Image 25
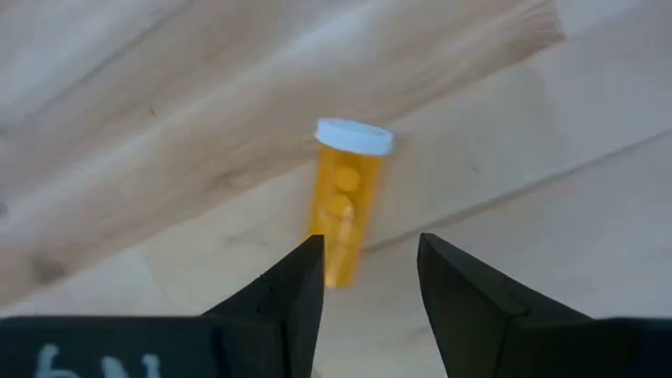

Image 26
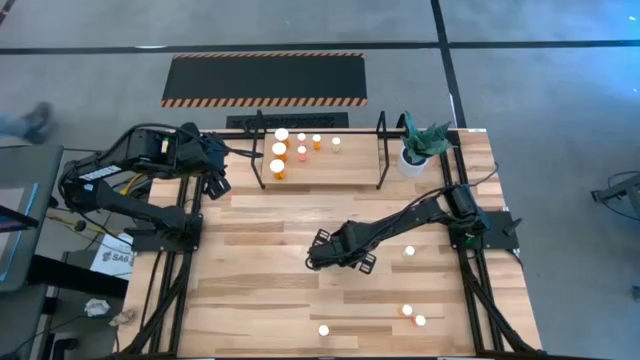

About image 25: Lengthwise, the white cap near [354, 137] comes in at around 3.1 cm.
